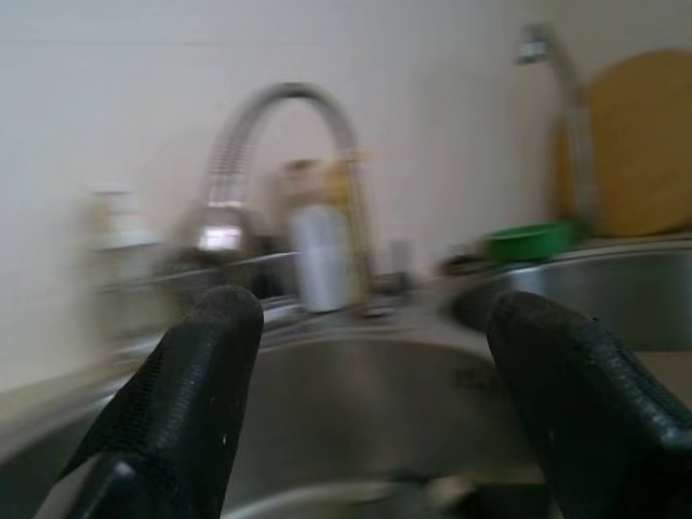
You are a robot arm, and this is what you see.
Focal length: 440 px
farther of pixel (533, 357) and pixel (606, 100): Pixel (606, 100)
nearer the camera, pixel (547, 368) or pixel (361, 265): Pixel (547, 368)
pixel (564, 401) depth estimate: 7.1 cm
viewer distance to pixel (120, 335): 41.4 cm
